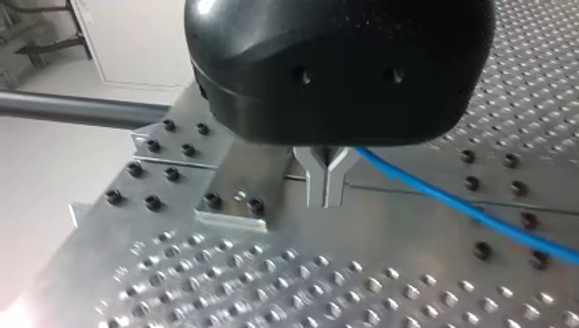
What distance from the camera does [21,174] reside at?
137.9 cm

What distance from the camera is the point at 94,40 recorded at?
5.489 feet

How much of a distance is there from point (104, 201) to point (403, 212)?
204 millimetres

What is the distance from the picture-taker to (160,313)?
0.22 meters

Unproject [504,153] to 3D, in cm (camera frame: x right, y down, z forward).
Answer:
(15.9, -1.8, 31.6)

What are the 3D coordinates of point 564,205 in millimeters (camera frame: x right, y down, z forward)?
(177, 19, 272)

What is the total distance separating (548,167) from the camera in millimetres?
302

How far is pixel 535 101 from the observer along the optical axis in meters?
0.37

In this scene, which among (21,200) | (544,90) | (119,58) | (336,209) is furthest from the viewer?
(119,58)

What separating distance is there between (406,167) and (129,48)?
1625 millimetres

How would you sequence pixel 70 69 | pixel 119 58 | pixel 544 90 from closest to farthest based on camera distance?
1. pixel 544 90
2. pixel 119 58
3. pixel 70 69

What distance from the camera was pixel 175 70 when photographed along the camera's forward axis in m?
1.68

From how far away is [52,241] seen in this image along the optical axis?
46.01 inches

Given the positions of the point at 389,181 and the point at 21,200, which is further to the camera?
the point at 21,200

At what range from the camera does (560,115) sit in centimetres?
35.1

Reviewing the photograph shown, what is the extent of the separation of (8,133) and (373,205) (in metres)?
1.71

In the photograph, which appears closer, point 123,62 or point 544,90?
point 544,90

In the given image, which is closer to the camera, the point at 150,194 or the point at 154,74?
the point at 150,194

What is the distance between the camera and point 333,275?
23.8cm

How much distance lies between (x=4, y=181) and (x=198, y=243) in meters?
1.42

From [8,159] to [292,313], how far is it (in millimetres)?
1574

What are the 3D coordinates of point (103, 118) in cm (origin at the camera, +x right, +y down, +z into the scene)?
(-20.1, -6.2, 43.9)

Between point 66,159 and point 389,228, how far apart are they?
1.44 metres
